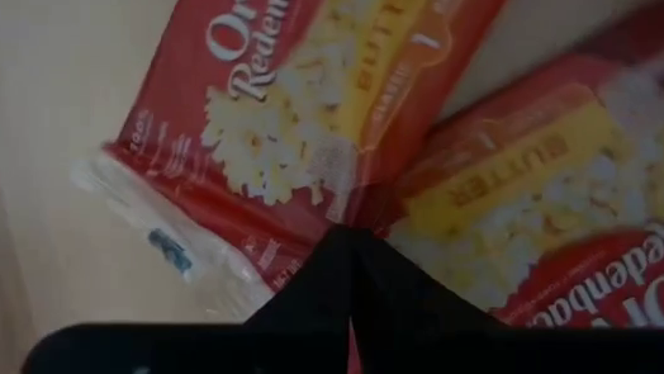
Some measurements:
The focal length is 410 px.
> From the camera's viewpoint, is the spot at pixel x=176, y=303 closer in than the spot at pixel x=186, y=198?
No.
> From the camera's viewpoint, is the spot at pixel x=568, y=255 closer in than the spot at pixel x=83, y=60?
Yes.
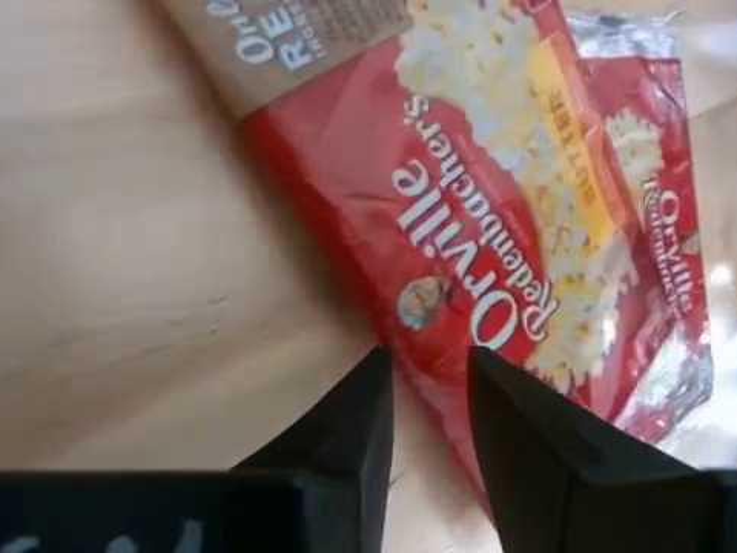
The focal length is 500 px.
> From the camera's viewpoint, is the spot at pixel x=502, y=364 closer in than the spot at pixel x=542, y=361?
Yes.
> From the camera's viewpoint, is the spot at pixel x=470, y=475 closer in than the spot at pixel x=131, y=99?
No.
